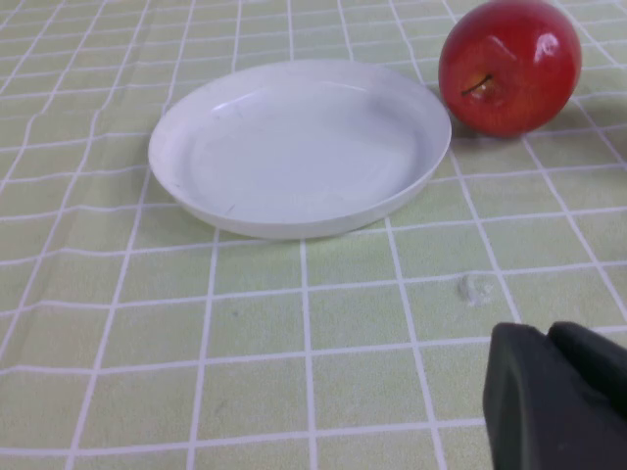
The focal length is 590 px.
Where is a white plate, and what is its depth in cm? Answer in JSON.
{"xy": [299, 147], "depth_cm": 39.2}
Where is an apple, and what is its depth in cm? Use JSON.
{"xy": [509, 66], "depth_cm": 34.2}
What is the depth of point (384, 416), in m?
0.247
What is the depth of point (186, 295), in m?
0.307
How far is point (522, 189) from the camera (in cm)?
34.7
